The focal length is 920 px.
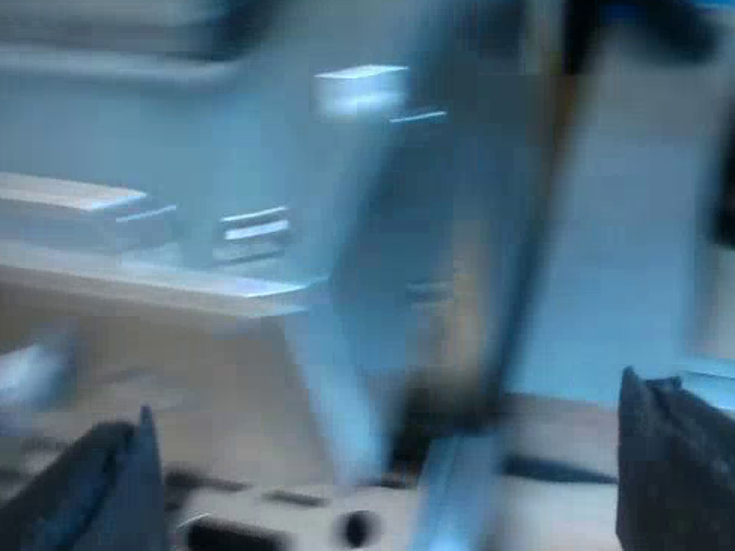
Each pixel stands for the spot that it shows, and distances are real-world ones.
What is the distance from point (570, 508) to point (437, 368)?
0.095 metres

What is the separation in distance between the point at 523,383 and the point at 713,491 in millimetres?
356

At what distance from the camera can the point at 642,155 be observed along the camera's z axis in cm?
51.7

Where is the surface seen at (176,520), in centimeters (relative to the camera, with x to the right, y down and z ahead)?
(-9.1, 11.7, 44.1)

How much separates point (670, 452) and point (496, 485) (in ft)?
1.143

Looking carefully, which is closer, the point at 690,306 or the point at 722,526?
the point at 722,526

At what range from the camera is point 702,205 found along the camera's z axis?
0.486m

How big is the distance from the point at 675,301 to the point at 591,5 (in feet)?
0.826

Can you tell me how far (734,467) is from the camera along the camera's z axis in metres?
0.089

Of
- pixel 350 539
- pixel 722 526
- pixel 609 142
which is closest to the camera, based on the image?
pixel 722 526

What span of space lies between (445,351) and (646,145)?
184mm

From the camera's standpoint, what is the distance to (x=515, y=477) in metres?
0.451

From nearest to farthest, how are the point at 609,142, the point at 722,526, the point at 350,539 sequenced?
1. the point at 722,526
2. the point at 350,539
3. the point at 609,142

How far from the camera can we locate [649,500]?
0.344 ft

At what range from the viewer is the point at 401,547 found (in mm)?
416

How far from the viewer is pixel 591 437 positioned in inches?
17.28

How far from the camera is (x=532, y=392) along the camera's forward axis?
17.36 inches

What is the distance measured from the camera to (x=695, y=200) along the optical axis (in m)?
0.486

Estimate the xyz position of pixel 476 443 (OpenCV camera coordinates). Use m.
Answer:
(0.053, 0.081, 0.443)

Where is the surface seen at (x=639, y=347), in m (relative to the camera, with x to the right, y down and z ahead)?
(0.128, 0.034, 0.435)

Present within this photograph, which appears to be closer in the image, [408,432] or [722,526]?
[722,526]

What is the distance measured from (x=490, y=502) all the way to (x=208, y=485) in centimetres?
13.7

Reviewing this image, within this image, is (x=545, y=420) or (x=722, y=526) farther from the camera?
(x=545, y=420)
